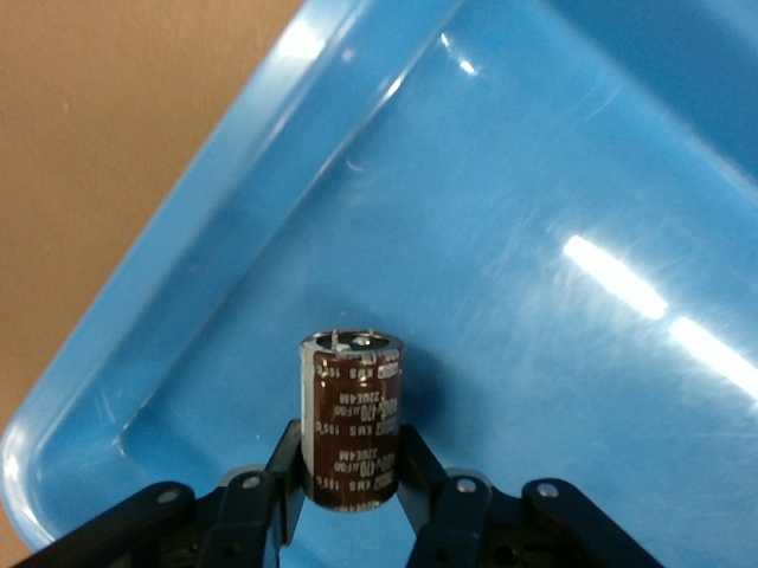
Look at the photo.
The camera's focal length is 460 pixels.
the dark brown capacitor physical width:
28 mm
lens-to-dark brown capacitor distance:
123 mm
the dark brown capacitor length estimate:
50 mm
